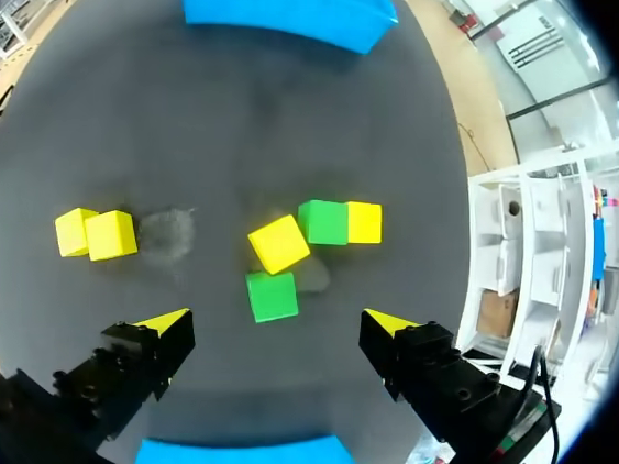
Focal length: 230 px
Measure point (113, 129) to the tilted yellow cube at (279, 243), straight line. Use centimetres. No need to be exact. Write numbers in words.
Eighteen centimetres

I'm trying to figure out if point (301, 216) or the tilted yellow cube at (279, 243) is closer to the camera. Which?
The tilted yellow cube at (279, 243)

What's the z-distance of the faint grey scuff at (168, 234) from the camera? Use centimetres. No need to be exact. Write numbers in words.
Fifteen centimetres

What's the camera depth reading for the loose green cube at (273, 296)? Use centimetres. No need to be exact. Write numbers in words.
Fourteen centimetres

